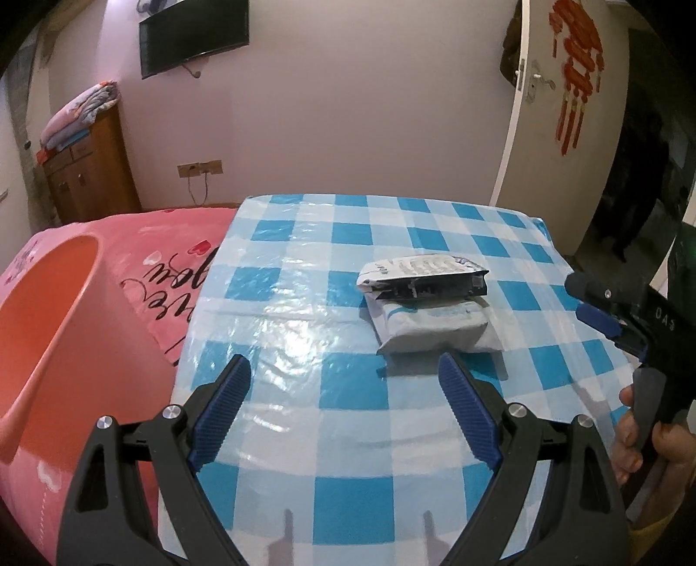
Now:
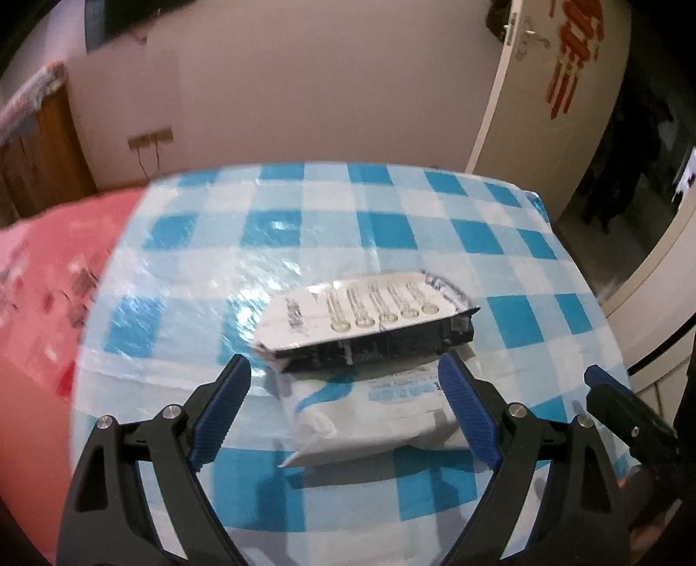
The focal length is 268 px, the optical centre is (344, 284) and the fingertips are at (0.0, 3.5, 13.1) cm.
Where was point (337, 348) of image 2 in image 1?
[407, 288]
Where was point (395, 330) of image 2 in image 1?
[441, 275]
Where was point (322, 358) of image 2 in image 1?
[399, 292]
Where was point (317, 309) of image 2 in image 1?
[395, 268]
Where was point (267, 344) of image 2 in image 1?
[370, 279]
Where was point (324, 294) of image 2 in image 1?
[397, 262]
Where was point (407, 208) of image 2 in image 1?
[441, 227]
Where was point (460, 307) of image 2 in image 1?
[477, 269]
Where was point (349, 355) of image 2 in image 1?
[415, 292]
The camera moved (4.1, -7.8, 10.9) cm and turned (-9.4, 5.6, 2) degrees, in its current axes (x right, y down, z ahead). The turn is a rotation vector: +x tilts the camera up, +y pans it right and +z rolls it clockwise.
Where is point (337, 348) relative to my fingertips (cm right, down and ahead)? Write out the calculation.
In image 1: (407, 288)
Lens distortion: small
Without the rotation = (407, 288) rotated by (9.4, -5.6, -2) degrees = (380, 242)
Disparity in y = 242 - 348 = -106 px
Pixels from centre = 242 - 284 = -42 px
Depth = (focal length · move down - pixels from centre · move ahead) / disparity = (268 · (-7.8) - (-42) · 10.9) / (-106) = (-2090.4 - (-457.8)) / (-106) = -1632.6 / (-106) = 15.4 cm
Right of the camera = (x - centre x) · depth / focal length = (337 - 344) · 15.4 / 268 = -0.4 cm
Down from the camera = (y - centre y) · depth / focal length = (348 - 284) · 15.4 / 268 = 3.7 cm
From the fingertips = (right, down, depth) - fingertips = (-0.4, 3.7, 15.4) - (0.0, 3.5, 13.1) = (-0.4, 0.2, 2.3) cm
Would closing now pinch that exact spot? no
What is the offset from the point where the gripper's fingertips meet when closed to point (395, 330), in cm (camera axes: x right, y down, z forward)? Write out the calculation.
In image 1: (441, 275)
Lens distortion: small
Without the rotation = (441, 275) rotated by (9.4, -5.6, -2) degrees = (413, 228)
Disparity in y = 228 - 330 = -102 px
Pixels from centre = 228 - 284 = -56 px
Depth = (focal length · move down - pixels from centre · move ahead) / disparity = (268 · (-7.8) - (-56) · 10.9) / (-102) = (-2090.4 - (-610.4)) / (-102) = -1480 / (-102) = 14.5 cm
Right of the camera ≈ 2.9 cm
Down from the camera ≈ 2.6 cm
From the fingertips = (right, down, depth) - fingertips = (2.9, 2.6, 14.5) - (0.0, 3.5, 13.1) = (2.9, -0.9, 1.4) cm
Would closing now pinch that exact spot? no
